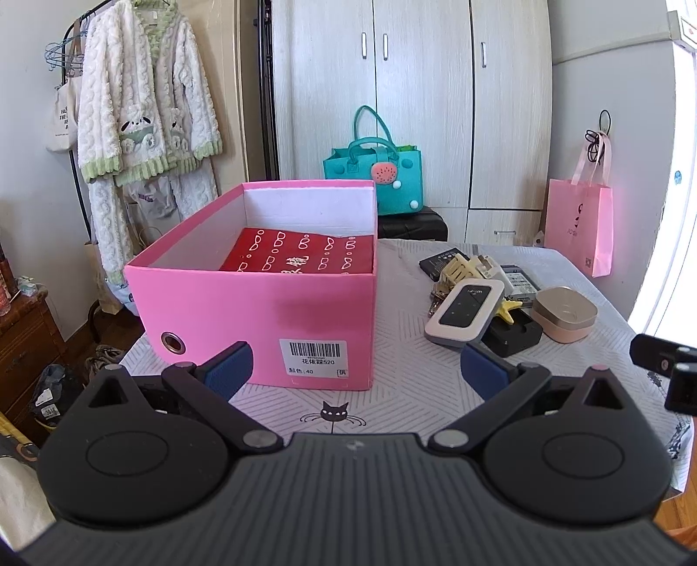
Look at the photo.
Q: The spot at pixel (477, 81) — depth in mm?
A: ~960 mm.
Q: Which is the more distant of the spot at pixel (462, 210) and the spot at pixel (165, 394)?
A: The spot at pixel (462, 210).
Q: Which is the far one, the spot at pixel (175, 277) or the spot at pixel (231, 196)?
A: The spot at pixel (231, 196).
